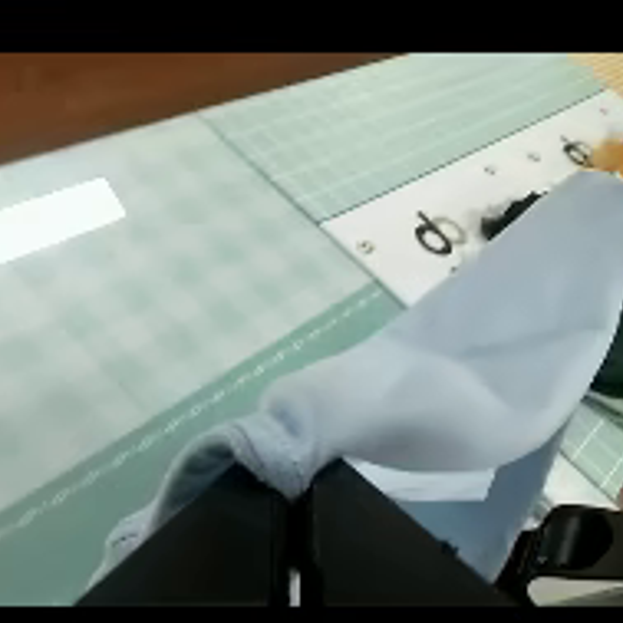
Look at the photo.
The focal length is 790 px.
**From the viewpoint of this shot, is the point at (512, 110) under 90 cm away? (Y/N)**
N

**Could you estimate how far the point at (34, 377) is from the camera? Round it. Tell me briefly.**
Roughly 77 cm from the viewpoint.

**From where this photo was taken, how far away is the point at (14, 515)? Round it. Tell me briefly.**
It's 67 cm away.

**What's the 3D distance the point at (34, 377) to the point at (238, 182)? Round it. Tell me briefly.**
About 44 cm apart.

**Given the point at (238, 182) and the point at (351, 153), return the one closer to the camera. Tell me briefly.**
It looks like the point at (238, 182) is nearer.

